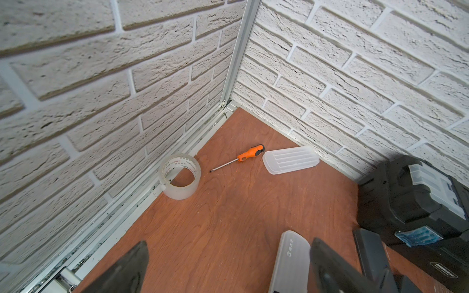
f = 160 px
fingertips to the tape roll at pixel 180,176 along approach axis:
11 inches
required lateral move for the tape roll at pixel 180,176:
left
